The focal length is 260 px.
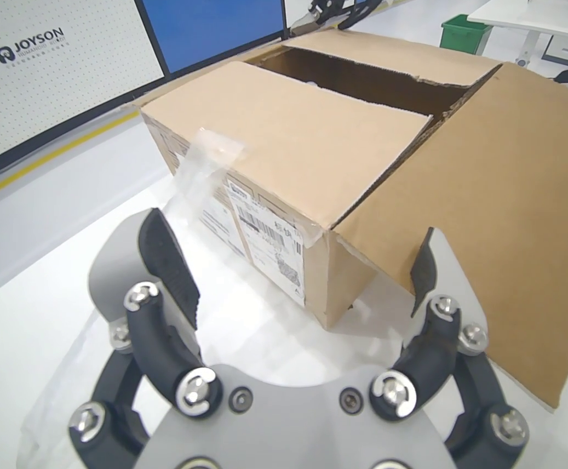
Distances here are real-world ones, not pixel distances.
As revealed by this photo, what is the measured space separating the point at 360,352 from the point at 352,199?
171 millimetres

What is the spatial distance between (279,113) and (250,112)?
26 mm

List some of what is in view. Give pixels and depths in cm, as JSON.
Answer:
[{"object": "green bin", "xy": [462, 34], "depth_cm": 135.1}, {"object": "shipping label", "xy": [267, 234], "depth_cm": 20.5}]

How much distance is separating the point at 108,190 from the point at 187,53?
4.930 ft

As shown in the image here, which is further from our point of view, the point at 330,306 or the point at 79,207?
the point at 79,207

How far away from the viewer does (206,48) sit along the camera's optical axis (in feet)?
7.387

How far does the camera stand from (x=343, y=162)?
0.160m

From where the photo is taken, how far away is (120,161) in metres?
1.633

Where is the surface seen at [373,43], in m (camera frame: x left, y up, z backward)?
(-0.102, 0.219, -0.275)

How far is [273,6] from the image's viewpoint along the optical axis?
246.3 cm

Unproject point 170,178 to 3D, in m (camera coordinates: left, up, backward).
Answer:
(0.187, 0.092, -0.432)

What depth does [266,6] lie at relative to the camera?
2.416 meters

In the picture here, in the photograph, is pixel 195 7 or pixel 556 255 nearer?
pixel 556 255

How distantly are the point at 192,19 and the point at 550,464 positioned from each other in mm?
2887

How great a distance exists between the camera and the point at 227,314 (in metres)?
0.288

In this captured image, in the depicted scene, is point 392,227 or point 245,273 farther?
point 245,273

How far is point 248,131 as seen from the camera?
0.639 feet

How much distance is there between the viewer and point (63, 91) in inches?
68.28
